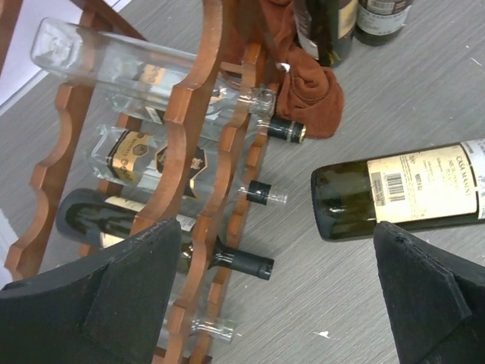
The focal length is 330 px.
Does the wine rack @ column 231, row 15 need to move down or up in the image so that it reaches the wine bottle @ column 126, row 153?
Down.
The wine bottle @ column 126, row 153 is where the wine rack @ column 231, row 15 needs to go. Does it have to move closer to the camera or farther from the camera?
Farther.
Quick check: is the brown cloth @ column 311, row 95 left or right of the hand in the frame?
Right.
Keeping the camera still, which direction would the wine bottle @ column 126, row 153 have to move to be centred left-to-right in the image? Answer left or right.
Right.
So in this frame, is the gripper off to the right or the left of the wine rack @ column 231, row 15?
Right.
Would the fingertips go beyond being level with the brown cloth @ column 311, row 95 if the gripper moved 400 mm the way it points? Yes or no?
Yes.
